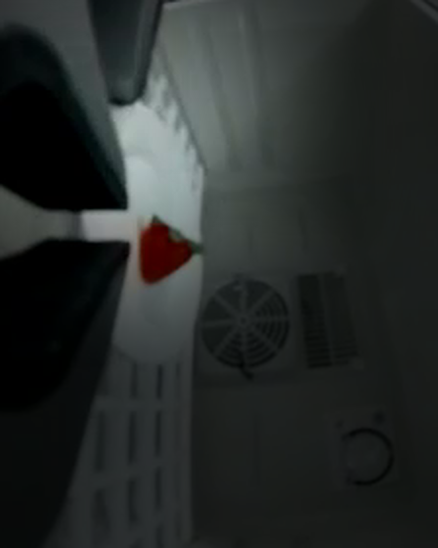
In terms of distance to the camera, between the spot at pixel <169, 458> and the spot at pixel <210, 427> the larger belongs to the spot at pixel <210, 427>.
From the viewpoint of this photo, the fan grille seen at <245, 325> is 261 mm away.
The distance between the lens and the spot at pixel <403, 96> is 154 mm.
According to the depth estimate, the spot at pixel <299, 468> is 215 mm from the camera.
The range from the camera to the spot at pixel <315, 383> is 238 mm.
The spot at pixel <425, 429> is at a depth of 169 mm.
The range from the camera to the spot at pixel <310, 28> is 169 mm.
